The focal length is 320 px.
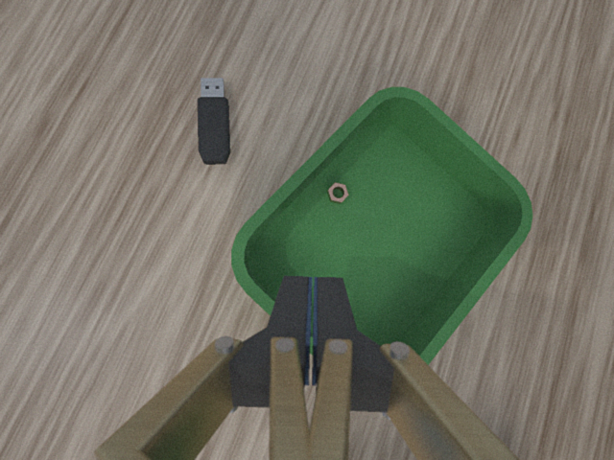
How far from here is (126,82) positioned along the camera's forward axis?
0.175 metres

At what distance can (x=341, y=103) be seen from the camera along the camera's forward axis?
0.186 meters

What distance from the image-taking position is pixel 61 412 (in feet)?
0.492

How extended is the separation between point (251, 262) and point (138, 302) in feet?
0.194

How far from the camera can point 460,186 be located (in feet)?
0.602

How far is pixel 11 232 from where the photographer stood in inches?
6.24

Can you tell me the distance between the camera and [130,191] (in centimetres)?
16.7

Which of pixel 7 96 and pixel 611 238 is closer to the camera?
pixel 7 96

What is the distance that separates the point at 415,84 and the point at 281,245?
127 mm

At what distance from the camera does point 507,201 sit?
16.4cm

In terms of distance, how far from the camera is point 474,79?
198 millimetres

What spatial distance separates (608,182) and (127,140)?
284mm

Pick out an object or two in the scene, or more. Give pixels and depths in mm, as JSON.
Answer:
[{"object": "tray", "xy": [390, 222], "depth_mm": 176}, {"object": "nut", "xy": [341, 189], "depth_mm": 173}, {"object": "plug", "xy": [213, 122], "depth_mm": 168}]

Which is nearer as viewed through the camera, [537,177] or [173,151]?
[173,151]

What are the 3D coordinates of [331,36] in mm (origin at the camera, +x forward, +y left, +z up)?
(192, -15, 116)

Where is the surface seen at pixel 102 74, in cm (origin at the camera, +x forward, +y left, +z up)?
(17.4, 11.1, 8.5)

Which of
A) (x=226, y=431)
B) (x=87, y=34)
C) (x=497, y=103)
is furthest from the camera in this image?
(x=497, y=103)

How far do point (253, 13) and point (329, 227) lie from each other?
0.134 m
